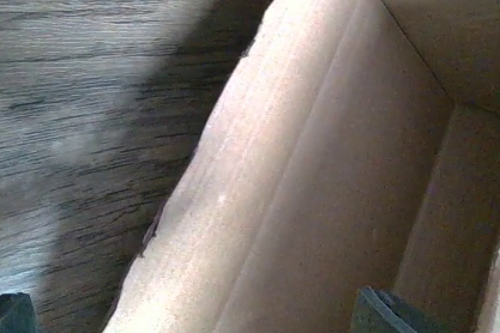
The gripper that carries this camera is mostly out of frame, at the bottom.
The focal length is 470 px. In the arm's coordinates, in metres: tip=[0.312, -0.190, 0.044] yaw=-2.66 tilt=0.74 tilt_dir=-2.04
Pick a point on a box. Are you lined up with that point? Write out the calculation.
Box: at (361, 157)
Where the gripper would land if lowered straight down: (112, 276)
Offset right in the image ≈ 0.103 m
Offset up in the image ≈ 0.029 m
Image right, in the arm's axes = (cos(yaw), sin(yaw)) = (cos(-2.66), sin(-2.66)) = (-0.886, -0.463)
Image up, in the arm's axes = (-sin(yaw), cos(yaw)) = (0.463, -0.886)
Move = offset right × image right + offset up × image up = 0.103 × (-0.886, -0.463) + 0.029 × (0.463, -0.886) = (-0.078, -0.073) m
New position = tip + move = (0.312, -0.190) + (-0.078, -0.073) = (0.234, -0.263) m
Distance to move = √((-0.078)² + (-0.073)²) = 0.107 m
Lined up (within 0.02 m)? 0.107 ≥ 0.02, so no
